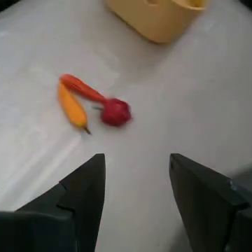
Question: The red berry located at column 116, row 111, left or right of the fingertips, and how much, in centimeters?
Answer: Left by 1.1 centimeters.

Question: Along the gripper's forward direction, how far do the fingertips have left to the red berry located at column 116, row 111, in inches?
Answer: ~5.4 inches.

